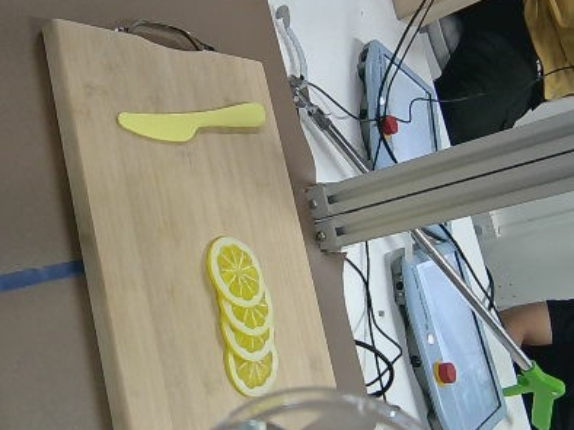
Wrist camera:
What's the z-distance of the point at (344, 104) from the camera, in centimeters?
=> 101.6
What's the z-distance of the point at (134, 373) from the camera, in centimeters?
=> 43.9
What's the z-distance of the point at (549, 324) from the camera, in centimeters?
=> 149.7
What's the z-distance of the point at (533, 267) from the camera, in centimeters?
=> 248.9
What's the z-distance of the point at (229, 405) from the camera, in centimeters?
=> 50.1
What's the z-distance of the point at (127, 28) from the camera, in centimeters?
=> 52.0
